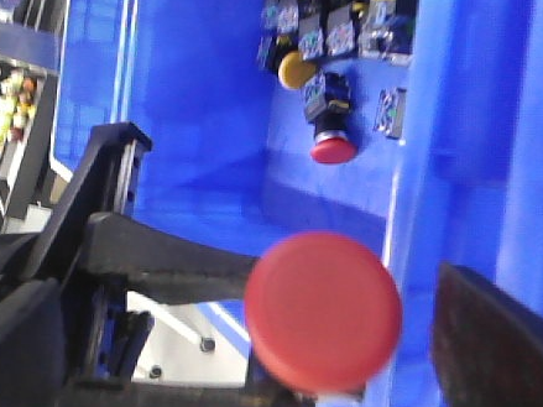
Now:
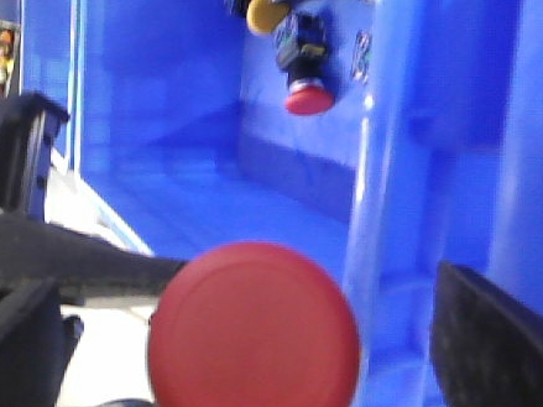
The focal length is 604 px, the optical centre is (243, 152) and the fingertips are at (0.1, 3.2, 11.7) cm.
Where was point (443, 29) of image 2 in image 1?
[464, 85]
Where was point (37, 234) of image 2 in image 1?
[139, 232]
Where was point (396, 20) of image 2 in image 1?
[427, 73]
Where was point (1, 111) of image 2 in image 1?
[103, 135]
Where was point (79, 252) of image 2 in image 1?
[172, 248]
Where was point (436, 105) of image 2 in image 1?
[457, 146]
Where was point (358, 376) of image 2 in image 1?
[399, 334]
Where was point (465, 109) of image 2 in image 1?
[481, 145]
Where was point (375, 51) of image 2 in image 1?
[409, 98]
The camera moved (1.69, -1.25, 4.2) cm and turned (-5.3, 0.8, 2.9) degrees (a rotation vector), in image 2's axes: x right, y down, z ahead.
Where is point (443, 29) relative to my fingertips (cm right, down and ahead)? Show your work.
Same point in image 1: (464, 85)
Lens distortion: small
With the camera's turn undone = (464, 85) rotated by (5.3, -0.8, -2.9) degrees = (453, 17)
Disparity in y = 17 - 29 = -12 px
Pixels from centre = 17 - 152 = -135 px
Depth = (focal length * move down - pixels from centre * move ahead) / disparity = (604 * (-1.25) - (-135) * 4.2) / (-12) = (-755 - (-567)) / (-12) = -188 / (-12) = 15.7 cm
Right of the camera = (x - centre x) * depth / focal length = (443 - 243) * 15.7 / 604 = 5.2 cm
Down from the camera = (y - centre y) * depth / focal length = (29 - 152) * 15.7 / 604 = -3.2 cm
Offset = (right, down, depth) - fingertips = (5.2, -3.2, 15.7) - (0.1, 3.2, 11.7) = (5.1, -6.4, 4.0) cm
Would the fingertips close on that exact spot? no
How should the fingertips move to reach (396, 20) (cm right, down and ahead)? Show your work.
Same point in image 1: (427, 73)
Lens distortion: small
With the camera's turn undone = (427, 73) rotated by (5.3, -0.8, -2.9) degrees = (415, 7)
Disparity in x = 415 - 396 = 19 px
Pixels from centre = 415 - 243 = 172 px
Depth = (focal length * move right - pixels from centre * move ahead) / disparity = (604 * 1.69 - 172 * 4.2) / 19 = (1020.76 - 722.4) / 19 = 298.36 / 19 = 15.7 cm
Right of the camera = (x - centre x) * depth / focal length = (396 - 243) * 15.7 / 604 = 4.0 cm
Down from the camera = (y - centre y) * depth / focal length = (20 - 152) * 15.7 / 604 = -3.4 cm
Offset = (right, down, depth) - fingertips = (4.0, -3.4, 15.7) - (0.1, 3.2, 11.7) = (3.9, -6.6, 4.0) cm
Would the fingertips close on that exact spot? no
